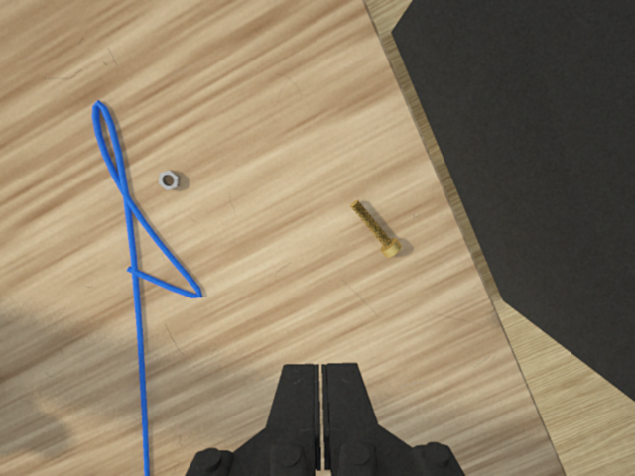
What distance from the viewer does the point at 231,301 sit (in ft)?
0.685

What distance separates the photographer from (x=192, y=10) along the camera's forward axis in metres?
0.171

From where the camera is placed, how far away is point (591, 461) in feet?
4.474

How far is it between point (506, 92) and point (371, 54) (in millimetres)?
560

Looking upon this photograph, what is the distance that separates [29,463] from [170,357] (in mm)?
130

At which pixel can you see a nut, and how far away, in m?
[165,182], 0.188 m

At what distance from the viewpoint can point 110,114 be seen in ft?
0.596

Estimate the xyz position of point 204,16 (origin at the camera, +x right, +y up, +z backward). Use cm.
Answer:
(-5.6, 11.1, -17.2)

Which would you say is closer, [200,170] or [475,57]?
[200,170]

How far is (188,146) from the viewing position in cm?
18.6

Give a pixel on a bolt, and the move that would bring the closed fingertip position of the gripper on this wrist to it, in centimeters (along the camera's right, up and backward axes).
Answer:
(377, 231), offset (3.3, 4.4, -9.2)

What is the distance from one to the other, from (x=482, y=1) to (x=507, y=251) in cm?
62.6

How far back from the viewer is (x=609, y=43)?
393mm

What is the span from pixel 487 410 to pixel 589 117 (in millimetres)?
447

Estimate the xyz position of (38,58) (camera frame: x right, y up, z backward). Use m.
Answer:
(-0.142, 0.091, -0.174)

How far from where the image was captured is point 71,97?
0.588ft

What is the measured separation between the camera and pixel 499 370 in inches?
8.84

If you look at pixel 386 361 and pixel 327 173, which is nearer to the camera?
pixel 327 173

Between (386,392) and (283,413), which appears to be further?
(386,392)
